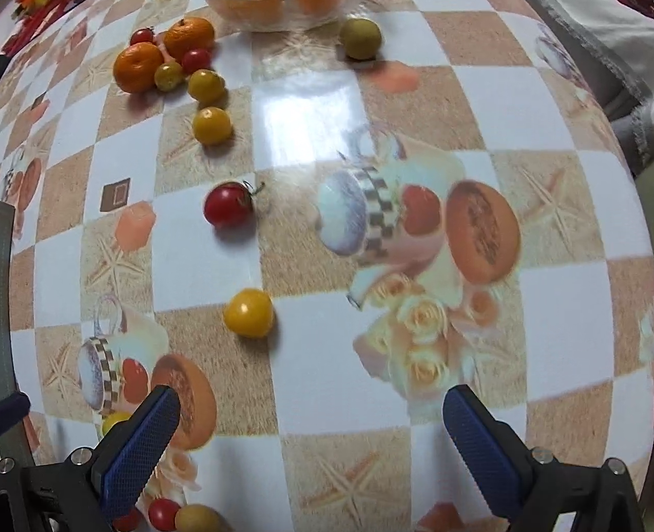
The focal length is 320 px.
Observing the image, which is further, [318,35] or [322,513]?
[318,35]

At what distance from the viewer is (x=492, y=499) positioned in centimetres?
6.1

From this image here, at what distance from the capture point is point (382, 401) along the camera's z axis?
131 millimetres

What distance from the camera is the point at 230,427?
0.134 metres

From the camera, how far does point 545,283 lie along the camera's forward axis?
131 mm

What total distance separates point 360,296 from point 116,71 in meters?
0.217

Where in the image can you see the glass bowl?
[289, 4]

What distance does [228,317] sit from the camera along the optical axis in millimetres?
127

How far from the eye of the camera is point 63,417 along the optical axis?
14.1 cm

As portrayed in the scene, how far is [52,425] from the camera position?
141 millimetres

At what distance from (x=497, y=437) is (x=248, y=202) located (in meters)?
0.133

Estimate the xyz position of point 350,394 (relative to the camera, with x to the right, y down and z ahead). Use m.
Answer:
(0.011, 0.057, 0.133)

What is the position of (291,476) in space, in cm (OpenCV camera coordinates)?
(-1.6, 10.1, 12.8)

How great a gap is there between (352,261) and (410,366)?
54mm

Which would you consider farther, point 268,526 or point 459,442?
point 268,526

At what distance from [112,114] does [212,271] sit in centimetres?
16.0

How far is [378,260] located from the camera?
5.60 inches
